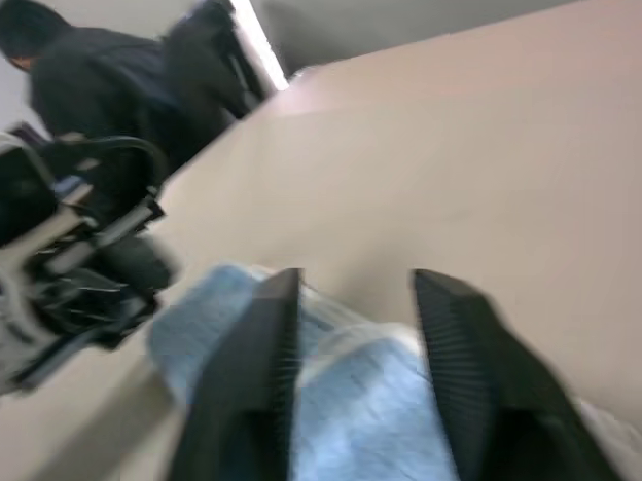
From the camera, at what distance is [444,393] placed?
0.252ft

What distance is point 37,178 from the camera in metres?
0.194

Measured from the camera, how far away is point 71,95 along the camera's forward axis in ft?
2.741

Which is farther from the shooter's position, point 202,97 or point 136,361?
point 202,97

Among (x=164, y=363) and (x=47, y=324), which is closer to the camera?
(x=47, y=324)

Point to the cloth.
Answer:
[349,423]

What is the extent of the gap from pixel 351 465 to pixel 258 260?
0.709ft

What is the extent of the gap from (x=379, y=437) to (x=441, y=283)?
12.1 centimetres

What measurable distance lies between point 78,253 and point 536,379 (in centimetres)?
21.5

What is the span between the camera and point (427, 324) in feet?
0.293

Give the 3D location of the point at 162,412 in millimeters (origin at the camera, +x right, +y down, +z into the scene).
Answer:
(-111, 120, 281)

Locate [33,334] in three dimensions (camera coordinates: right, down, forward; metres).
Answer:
(-0.149, 0.049, 0.206)

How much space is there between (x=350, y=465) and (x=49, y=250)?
17.7 centimetres

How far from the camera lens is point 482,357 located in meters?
0.066

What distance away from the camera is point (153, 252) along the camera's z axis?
0.742 ft

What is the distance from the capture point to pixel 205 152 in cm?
78.6

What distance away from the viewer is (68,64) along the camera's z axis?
0.835 metres

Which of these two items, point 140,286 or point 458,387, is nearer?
point 458,387
